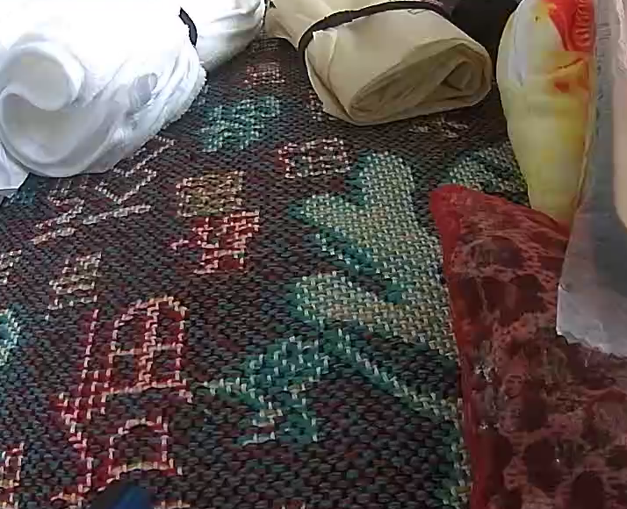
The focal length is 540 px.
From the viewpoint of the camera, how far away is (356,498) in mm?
108

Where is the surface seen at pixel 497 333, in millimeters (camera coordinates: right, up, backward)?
(34, -15, -97)

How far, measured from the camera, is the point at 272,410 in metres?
0.125

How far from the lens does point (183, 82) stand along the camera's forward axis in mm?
205

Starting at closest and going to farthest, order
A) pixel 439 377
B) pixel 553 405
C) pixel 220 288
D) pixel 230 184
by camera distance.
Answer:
pixel 553 405
pixel 439 377
pixel 220 288
pixel 230 184

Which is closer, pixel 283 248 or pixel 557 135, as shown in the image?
pixel 557 135

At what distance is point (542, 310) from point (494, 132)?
12.4 centimetres

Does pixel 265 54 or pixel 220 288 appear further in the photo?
pixel 265 54

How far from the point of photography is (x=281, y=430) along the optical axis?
12.1 cm

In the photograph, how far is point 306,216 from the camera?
0.172 meters

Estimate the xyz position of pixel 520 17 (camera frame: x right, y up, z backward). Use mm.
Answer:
(70, 86, -169)

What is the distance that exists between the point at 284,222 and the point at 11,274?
0.098m

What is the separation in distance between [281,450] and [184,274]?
0.065 m

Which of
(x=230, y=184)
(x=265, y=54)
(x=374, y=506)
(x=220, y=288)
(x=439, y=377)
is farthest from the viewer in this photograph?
(x=265, y=54)

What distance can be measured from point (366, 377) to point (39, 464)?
0.289 feet

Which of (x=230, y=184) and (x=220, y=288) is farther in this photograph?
(x=230, y=184)

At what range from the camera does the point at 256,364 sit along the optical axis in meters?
0.135

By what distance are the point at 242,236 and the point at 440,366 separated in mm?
74

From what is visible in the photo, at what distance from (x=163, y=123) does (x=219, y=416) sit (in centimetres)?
12.5

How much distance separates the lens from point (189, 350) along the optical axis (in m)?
0.141

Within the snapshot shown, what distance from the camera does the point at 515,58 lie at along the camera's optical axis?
6.28 inches

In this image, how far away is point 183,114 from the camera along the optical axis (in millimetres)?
227

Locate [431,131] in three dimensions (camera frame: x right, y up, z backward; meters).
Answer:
(0.044, 0.048, -0.202)
